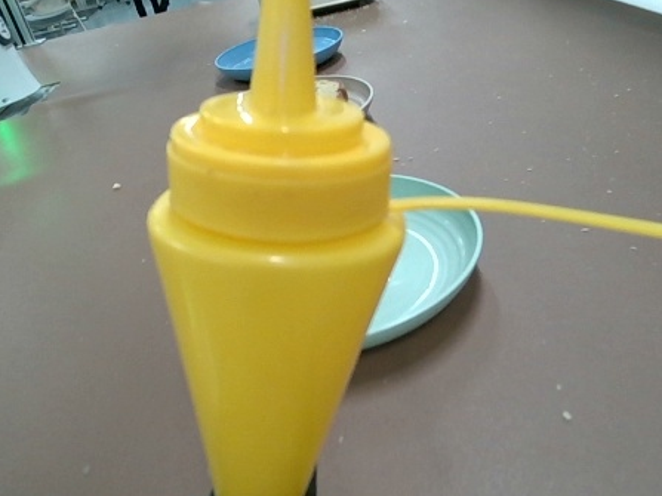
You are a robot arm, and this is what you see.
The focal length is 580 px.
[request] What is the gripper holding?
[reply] A yellow squeeze bottle.
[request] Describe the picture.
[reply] A yellow squeeze bottle is seen close up over a brown table with a mint green plate, a blue dish and a small bowl behind it, and crumbs scattered around.
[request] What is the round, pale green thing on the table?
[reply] It is a plate.
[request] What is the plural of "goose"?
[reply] The plural of "goose" is "geese".
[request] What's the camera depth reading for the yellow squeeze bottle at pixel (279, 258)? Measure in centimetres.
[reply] 7.7 cm.
